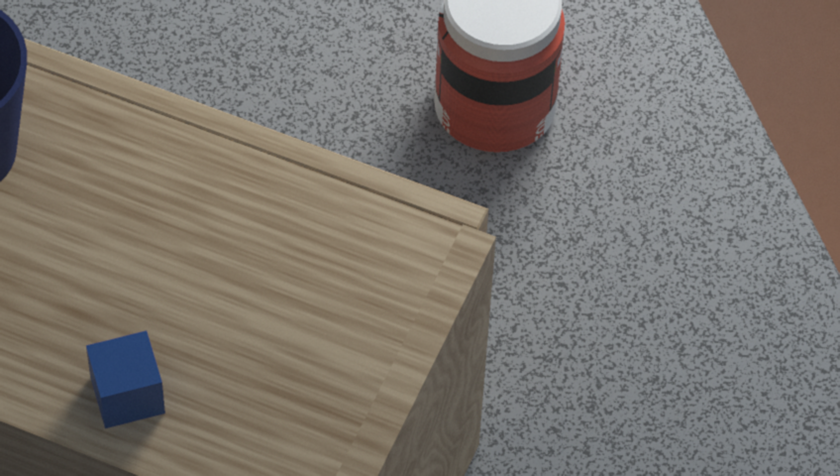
Question: Estimate the distance from the camera to the block located at (126, 379). Roughly is fine.
Answer: 137 centimeters

Question: Tell me how far into the scene point (377, 186) sits, measured from the camera. Roughly is fine.
Answer: 147 centimeters

Question: Tell me the distance between point (656, 74) and the block located at (126, 379). Roughly is fine.
Answer: 51 centimeters

Question: Tell me which of point (656, 74) and point (793, 20) sits nearer to the lens.
Answer: Point (656, 74)

Question: What is the true 3D distance from point (581, 244) to point (377, 186)? Roughly is fine.
Answer: 26 centimeters

Question: In three-dimensional space, how far apart are point (644, 25) and point (109, 284)? Roughly is fine.
Answer: 48 centimeters

